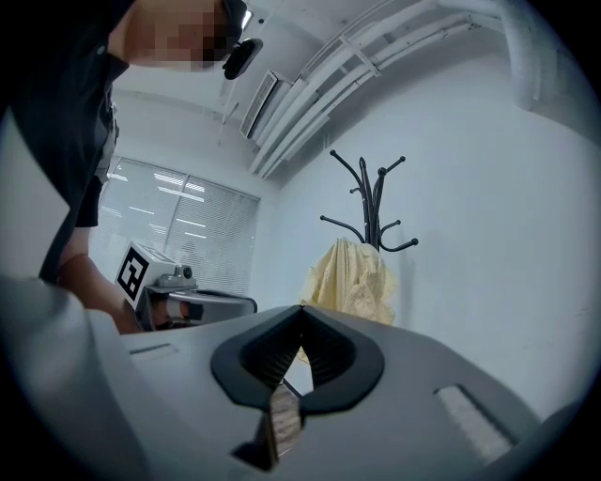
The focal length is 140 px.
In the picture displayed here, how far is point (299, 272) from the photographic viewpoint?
1393 mm

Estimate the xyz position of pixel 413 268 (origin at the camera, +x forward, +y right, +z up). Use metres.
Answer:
(0.613, 0.555, -0.156)

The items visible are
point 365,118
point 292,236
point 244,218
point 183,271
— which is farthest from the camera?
point 244,218

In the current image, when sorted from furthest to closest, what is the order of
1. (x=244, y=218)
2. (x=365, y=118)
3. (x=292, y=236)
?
(x=244, y=218) > (x=292, y=236) > (x=365, y=118)

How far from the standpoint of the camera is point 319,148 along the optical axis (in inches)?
63.40

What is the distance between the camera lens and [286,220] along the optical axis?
6.150ft

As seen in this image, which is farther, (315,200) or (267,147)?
(267,147)

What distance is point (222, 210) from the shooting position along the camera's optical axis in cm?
179.5

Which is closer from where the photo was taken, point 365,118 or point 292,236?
point 365,118

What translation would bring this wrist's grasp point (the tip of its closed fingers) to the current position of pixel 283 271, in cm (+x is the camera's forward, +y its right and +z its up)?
(154.2, -24.4, -35.4)

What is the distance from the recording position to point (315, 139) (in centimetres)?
175.6

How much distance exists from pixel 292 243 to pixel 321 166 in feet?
3.056

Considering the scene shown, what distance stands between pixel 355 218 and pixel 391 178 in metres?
0.368

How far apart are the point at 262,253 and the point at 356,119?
6.577ft

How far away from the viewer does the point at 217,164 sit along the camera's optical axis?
1.821 metres

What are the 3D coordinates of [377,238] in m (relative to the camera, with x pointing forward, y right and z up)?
(0.439, 0.242, -0.002)

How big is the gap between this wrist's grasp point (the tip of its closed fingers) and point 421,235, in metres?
0.792

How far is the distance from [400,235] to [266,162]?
1999 millimetres

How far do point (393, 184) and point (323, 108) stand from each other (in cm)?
108.9

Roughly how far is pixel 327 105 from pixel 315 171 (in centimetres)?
72.0

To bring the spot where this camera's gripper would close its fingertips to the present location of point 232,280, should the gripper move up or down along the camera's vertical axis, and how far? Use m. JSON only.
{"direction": "down", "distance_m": 0.507}

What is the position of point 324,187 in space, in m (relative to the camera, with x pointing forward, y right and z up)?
(1.368, 0.200, 0.500)

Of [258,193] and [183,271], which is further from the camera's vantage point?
[258,193]

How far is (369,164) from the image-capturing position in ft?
3.174

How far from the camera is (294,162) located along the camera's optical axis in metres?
2.155

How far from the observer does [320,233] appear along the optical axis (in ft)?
4.142

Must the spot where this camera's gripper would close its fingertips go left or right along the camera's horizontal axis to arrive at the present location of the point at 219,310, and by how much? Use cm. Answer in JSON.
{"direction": "left", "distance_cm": 8.4}
